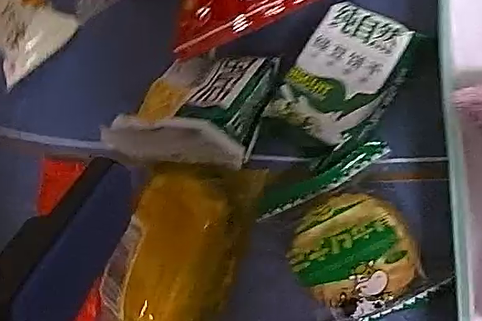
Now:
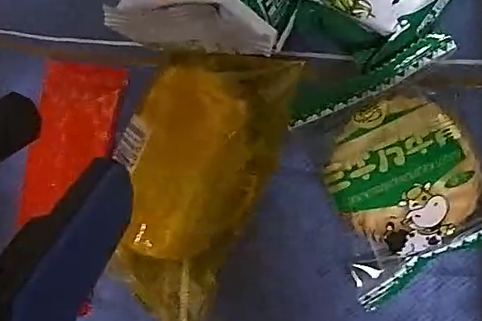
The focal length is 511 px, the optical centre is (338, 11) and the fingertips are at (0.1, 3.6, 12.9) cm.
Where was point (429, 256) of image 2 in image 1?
[377, 317]
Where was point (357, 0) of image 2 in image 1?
[307, 117]
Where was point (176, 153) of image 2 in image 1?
[168, 244]
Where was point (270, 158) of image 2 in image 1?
[244, 246]
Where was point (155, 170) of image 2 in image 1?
[152, 260]
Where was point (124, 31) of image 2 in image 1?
[117, 145]
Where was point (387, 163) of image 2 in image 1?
[338, 247]
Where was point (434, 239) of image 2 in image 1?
[379, 304]
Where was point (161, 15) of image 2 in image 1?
[149, 135]
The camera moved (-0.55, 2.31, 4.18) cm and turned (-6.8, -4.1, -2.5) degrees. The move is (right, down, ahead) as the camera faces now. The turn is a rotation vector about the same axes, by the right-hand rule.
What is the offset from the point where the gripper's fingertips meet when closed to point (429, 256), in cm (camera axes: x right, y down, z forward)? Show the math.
Same point in image 1: (377, 317)
Lens distortion: too large to triangulate
Depth by eye ≈ 15.6 cm
Right of the camera ≈ 3.1 cm
Down from the camera ≈ 8.3 cm
From the fingertips = (right, down, depth) − fingertips = (3.1, 8.3, 15.6) − (0.1, 3.6, 12.9) = (3.0, 4.7, 2.7) cm
Would closing now pinch that exact spot? no
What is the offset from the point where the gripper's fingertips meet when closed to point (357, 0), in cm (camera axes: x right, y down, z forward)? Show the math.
Same point in image 1: (307, 117)
Lens distortion: small
With the camera's turn undone = (307, 117) rotated by (6.8, 4.1, 2.5) degrees = (341, 54)
Parallax in y = 54 − 0 = 54 px
Pixels from centre = 54 − 11 = 43 px
Depth = (focal length × move down − pixels from centre × move ahead) ÷ parallax = (511 × 2.31 − 43 × 4.18) ÷ 54 = (1180.41 − 179.74) ÷ 54 = 1000.67 ÷ 54 = 18.5 cm
Right of the camera = (x − centre x) × depth ÷ focal length = (357 − 338) × 18.5 ÷ 511 = 0.7 cm
Down from the camera = (y − centre y) × depth ÷ focal length = (0 − 11) × 18.5 ÷ 511 = -0.4 cm
From the fingertips = (right, down, depth) − fingertips = (0.7, -0.4, 18.5) − (0.1, 3.6, 12.9) = (0.6, -4.0, 5.6) cm
Would closing now pinch that exact spot? no
